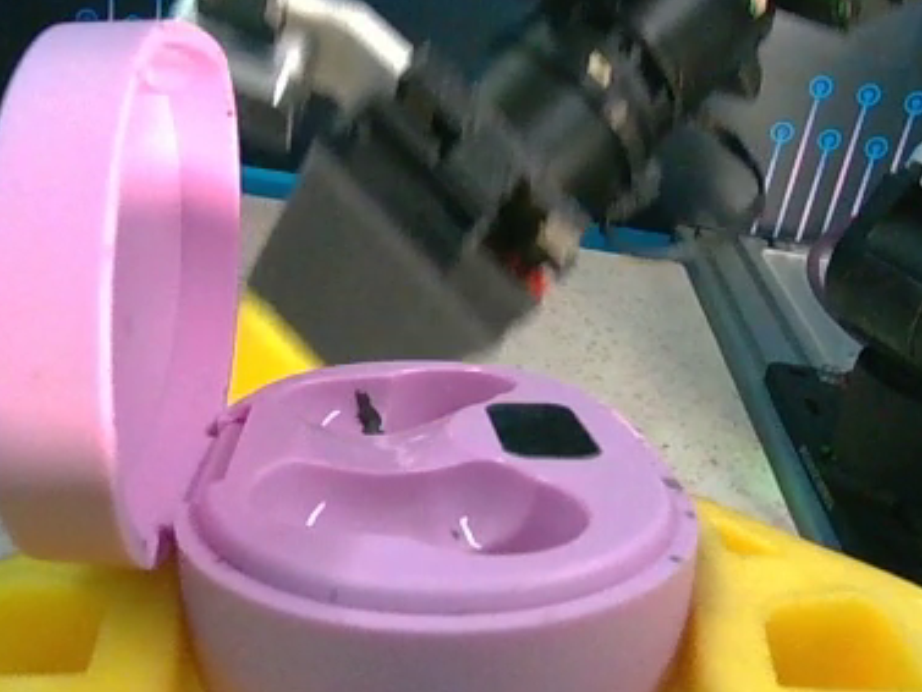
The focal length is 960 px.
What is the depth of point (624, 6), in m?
0.262
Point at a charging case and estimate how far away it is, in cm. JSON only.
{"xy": [436, 556], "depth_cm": 5.9}
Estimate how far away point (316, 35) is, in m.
0.259
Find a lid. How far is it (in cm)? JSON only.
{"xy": [106, 262], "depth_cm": 5.2}
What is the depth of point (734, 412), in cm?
51.3
